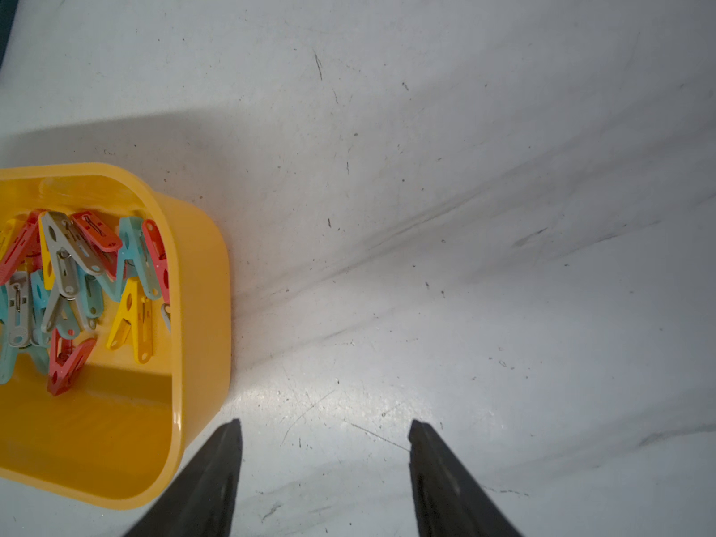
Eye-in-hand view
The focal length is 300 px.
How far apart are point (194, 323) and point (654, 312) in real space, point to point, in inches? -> Straight line: 8.7 in.
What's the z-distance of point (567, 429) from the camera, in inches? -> Close to 6.6 in.
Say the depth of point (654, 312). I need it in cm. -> About 15.8 cm.
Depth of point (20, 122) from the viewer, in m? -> Point (20, 122) sits about 0.217 m away.
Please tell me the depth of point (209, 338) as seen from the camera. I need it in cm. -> Somewhere near 15.7 cm.
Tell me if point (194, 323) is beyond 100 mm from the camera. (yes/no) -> Yes
